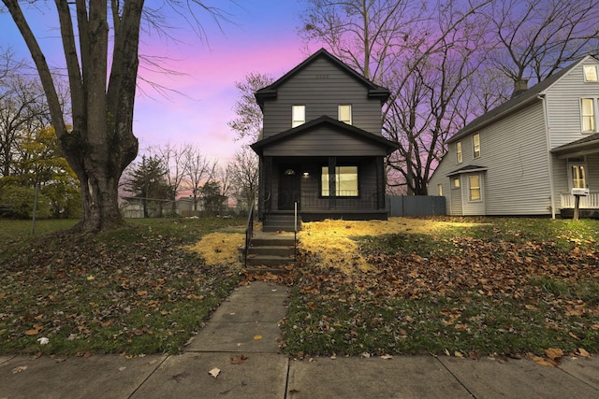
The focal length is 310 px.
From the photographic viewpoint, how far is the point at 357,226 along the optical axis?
11086mm

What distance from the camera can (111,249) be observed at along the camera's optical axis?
7.87m

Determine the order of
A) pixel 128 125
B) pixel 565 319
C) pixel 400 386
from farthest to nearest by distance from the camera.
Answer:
1. pixel 128 125
2. pixel 565 319
3. pixel 400 386

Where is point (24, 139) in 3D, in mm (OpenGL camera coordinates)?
(-19817, 4321, -22156)

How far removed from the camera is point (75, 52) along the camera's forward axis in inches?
361

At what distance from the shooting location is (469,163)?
850 inches

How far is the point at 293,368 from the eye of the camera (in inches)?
129

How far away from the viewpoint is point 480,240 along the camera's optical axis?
8.95 metres

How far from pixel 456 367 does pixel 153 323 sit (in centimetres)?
385

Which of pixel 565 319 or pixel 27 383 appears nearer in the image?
pixel 27 383

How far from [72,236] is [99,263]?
6.95ft

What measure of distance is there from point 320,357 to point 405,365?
36.6 inches

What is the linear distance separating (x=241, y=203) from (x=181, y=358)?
21134mm

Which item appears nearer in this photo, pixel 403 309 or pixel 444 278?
pixel 403 309

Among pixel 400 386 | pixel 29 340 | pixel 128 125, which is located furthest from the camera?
pixel 128 125

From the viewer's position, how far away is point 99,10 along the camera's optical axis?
8930mm

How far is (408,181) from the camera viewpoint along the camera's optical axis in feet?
103

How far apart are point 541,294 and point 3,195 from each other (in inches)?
1011

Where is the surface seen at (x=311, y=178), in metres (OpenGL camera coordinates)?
(0.58, 1.03, -15.34)

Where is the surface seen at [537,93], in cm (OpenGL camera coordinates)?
(1165, 517, -1502)

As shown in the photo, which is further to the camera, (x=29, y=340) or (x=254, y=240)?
(x=254, y=240)

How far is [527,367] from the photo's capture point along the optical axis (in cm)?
330

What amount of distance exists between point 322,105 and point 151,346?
13765mm
